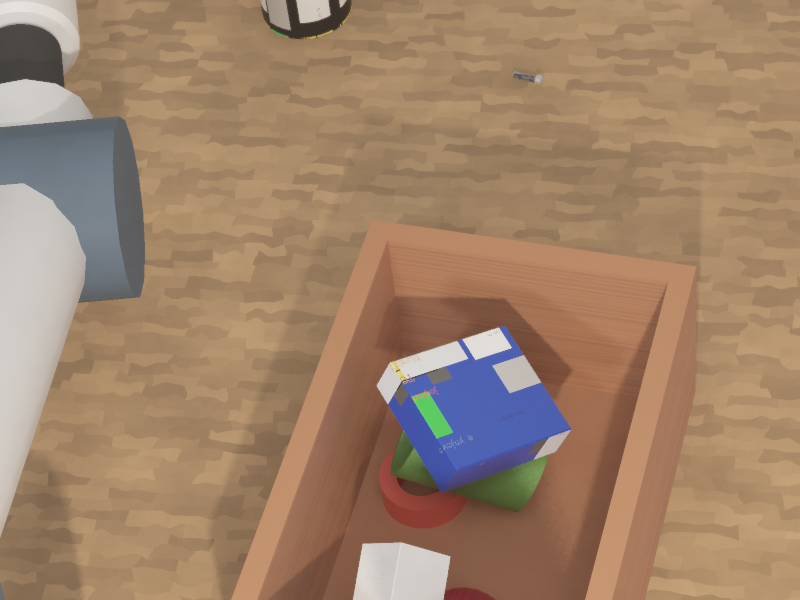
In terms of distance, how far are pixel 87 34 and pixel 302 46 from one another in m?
0.16

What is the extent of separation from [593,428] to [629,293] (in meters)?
0.11

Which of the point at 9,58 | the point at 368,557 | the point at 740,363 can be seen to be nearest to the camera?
the point at 368,557

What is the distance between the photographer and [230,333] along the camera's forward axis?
157.3cm

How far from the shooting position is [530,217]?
161.6 cm

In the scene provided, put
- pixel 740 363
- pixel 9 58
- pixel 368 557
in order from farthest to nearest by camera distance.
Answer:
pixel 740 363 → pixel 9 58 → pixel 368 557

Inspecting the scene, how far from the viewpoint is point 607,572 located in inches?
50.53

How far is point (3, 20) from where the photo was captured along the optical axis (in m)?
1.42

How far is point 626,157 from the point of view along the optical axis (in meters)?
1.64

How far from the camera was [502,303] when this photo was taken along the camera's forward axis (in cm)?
147.0

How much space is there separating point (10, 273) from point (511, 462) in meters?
0.32

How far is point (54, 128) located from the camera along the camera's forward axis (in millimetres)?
1332

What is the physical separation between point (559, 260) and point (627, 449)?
14.6 cm

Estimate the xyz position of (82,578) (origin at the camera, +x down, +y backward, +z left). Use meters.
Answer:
(0.169, -1.457, 0.193)

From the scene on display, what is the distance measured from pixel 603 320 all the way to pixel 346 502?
191mm

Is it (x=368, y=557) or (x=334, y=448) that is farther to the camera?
(x=334, y=448)

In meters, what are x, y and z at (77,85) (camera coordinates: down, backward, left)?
(-0.155, -1.738, 0.233)

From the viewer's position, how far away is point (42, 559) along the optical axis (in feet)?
4.82

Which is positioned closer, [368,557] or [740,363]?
[368,557]

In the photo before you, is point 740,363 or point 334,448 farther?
point 740,363

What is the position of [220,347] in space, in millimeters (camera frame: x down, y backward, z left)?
(31, -1566, 117)

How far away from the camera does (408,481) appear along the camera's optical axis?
1.48 metres

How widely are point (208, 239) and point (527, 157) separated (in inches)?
8.91
